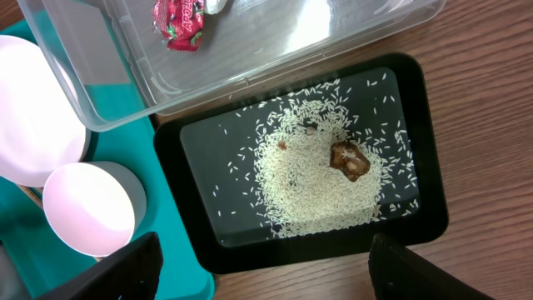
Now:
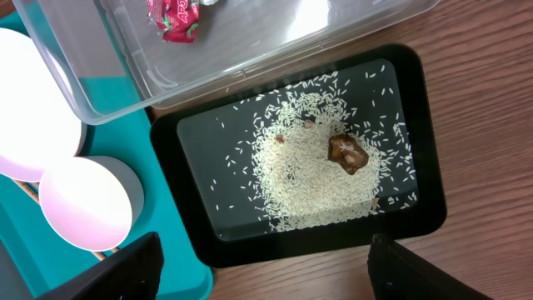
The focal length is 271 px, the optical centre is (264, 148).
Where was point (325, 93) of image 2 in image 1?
[327, 101]
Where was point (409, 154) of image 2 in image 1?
[410, 161]
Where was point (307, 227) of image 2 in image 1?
[309, 233]
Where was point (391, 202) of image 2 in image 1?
[392, 209]
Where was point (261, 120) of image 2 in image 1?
[263, 127]
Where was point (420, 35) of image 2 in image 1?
[421, 44]
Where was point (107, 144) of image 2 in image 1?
[111, 150]
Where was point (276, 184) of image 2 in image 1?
[279, 190]
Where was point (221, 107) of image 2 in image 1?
[224, 113]
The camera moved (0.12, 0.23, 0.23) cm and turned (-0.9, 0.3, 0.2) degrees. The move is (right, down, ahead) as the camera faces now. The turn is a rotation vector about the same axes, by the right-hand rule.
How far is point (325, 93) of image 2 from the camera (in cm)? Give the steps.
Same point in image 1: (327, 101)
Lens distortion: small
With the camera's turn undone = (327, 101) rotated by (0.9, -0.3, -0.2) degrees = (326, 96)
Disparity in y = 96 - 93 = 3 px, too small to triangulate
Depth by eye ≈ 28.3 cm
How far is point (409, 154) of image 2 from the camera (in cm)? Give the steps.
Same point in image 1: (410, 161)
Lens distortion: small
With the camera's turn undone = (410, 161) rotated by (0.9, -0.3, -0.2) degrees = (408, 156)
Disparity in y = 156 - 154 = 2 px, too small to triangulate
Depth by eye ≈ 28.5 cm
